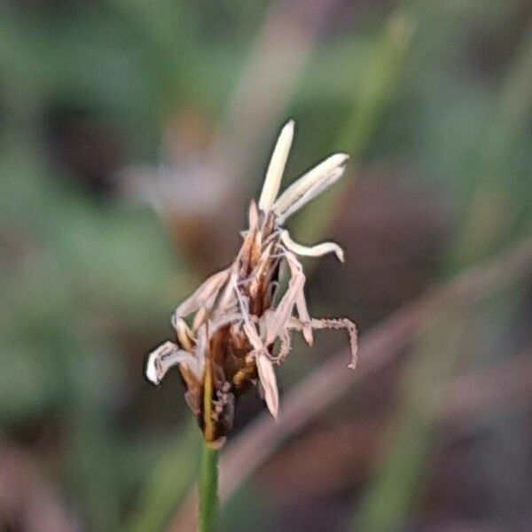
**The surface at (230, 321) to the surface at (260, 232), how far, in cm?**
Roughly 0.5 centimetres.

**Please estimate how far the surface at (255, 304) lies from the surface at (206, 329). [cm]**
Roughly 0.3 centimetres.

**For this image, is the carex divisa flower head at (249, 304) less than 5 centimetres away from the camera? True or false?**
False.

**The surface at (206, 329): more than 5.2 centimetres from the lens or not? True or false?**
True.

**Guess how far the surface at (255, 304) is from the lens. [cm]**
Roughly 8.7 centimetres.

**what is distance of the surface at (260, 232) to the camera
[cm]**
Roughly 8.9 centimetres.

